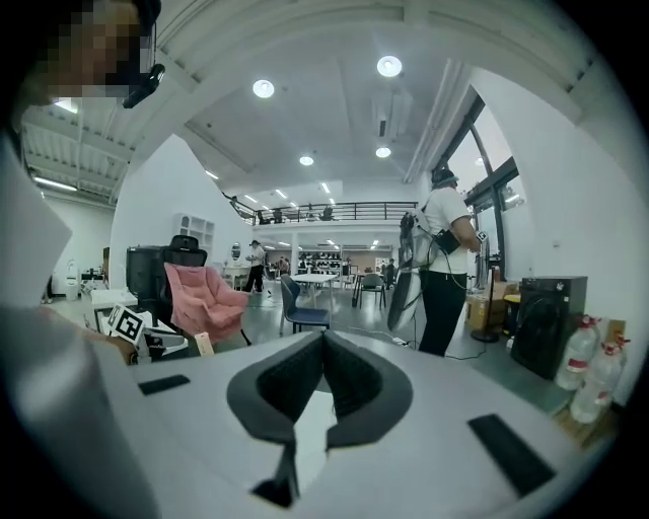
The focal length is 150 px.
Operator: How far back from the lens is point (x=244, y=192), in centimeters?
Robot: That's 791.2 cm.
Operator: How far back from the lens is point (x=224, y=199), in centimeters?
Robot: That's 371.5 cm.
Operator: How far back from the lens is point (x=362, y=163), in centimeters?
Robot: That's 583.0 cm.
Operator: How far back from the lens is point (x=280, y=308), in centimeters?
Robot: That's 293.0 cm.
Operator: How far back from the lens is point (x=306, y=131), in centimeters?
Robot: That's 456.6 cm.
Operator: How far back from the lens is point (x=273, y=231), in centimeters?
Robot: That's 669.5 cm.
